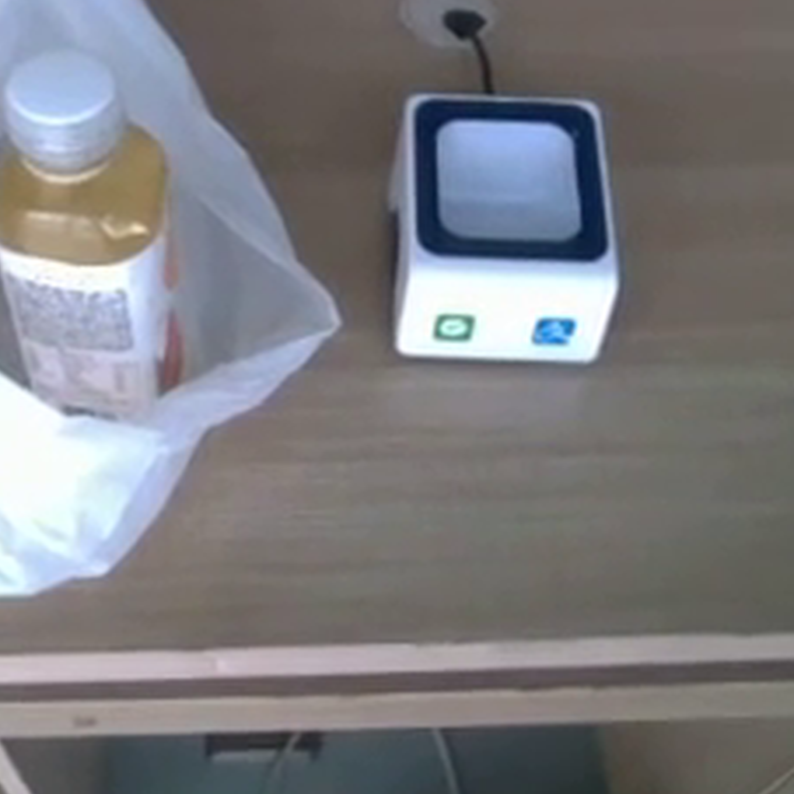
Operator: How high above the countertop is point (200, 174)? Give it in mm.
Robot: 42 mm
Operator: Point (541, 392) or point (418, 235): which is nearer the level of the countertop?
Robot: point (541, 392)
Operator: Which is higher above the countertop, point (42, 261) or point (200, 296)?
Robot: point (42, 261)
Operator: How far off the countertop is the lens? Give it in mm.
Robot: 430 mm
